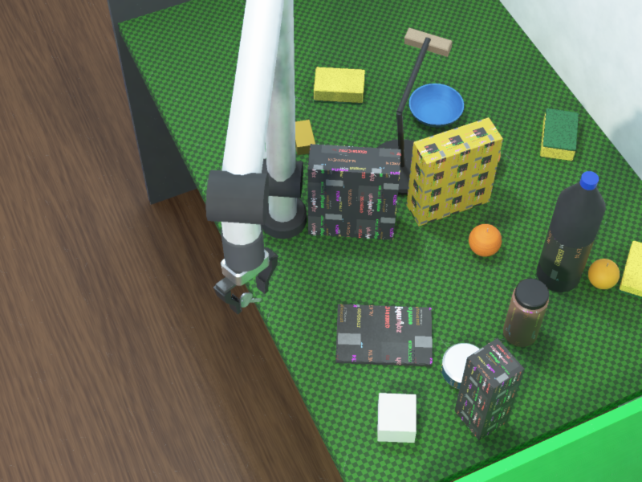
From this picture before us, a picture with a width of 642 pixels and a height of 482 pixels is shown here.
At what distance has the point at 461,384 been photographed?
76.48 inches

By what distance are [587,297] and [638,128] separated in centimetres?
38.4

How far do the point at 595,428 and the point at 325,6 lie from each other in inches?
50.25

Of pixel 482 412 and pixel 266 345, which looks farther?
pixel 266 345

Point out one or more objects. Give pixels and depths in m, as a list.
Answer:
- jar (526, 312): 2.006 m
- bowl (436, 104): 2.457 m

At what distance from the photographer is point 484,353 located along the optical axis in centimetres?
187.0

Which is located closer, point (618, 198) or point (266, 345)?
point (618, 198)

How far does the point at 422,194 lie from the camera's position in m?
2.184

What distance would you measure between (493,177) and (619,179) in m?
0.305

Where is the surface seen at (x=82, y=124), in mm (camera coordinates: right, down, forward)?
(-728, -356, 3362)

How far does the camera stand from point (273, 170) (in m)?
2.108

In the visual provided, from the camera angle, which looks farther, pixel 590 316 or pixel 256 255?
pixel 590 316

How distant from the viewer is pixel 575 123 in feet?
7.818

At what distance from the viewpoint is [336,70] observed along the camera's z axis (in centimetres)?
246.5

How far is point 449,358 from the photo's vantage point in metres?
2.058

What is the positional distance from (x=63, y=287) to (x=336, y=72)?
1060 mm

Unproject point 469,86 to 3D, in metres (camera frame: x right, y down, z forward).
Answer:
(0.335, -0.350, 2.495)

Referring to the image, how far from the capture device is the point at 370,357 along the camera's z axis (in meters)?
2.088
